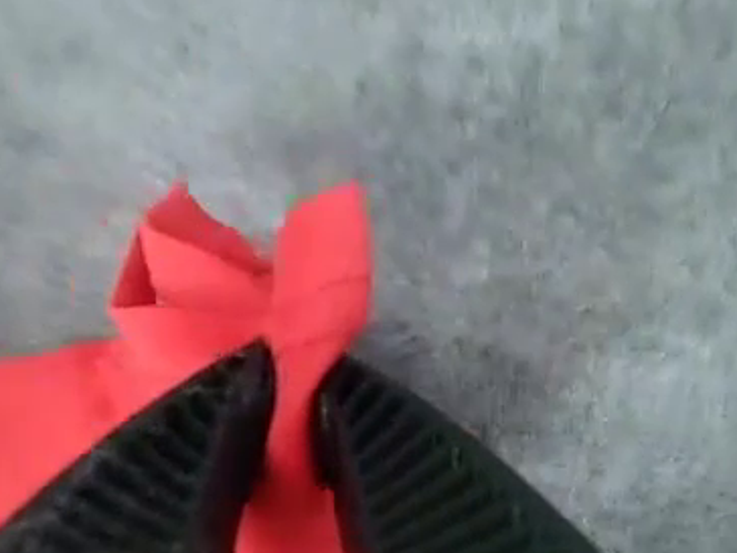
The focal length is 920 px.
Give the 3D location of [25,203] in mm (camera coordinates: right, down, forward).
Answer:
(-79, -17, 210)

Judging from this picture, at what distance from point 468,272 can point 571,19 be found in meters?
0.06

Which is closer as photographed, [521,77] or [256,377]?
[256,377]

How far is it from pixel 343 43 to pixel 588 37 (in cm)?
5.5

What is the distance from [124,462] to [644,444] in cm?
15.7

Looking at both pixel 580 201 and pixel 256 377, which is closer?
pixel 256 377

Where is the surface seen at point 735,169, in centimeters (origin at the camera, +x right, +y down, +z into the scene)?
(8.5, -2.5, 21.5)

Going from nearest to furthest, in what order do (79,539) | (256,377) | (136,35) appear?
(79,539) < (256,377) < (136,35)

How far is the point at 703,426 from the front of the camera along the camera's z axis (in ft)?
0.75

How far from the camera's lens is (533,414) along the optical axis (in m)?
0.23

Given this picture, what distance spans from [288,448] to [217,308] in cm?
3.3

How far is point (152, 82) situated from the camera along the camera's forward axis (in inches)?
8.06

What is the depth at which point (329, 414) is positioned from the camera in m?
0.13

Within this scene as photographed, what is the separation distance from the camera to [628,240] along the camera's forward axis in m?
0.22

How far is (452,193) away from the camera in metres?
0.21

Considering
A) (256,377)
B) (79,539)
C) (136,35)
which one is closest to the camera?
(79,539)

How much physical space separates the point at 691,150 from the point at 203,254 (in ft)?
0.39

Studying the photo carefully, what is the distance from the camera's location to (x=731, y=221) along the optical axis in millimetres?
218

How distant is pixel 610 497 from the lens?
0.23 meters

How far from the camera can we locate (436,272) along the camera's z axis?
218mm

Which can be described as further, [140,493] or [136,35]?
[136,35]

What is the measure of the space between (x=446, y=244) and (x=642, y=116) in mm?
53

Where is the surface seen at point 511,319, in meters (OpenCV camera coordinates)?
(0.034, 0.010, 0.221)
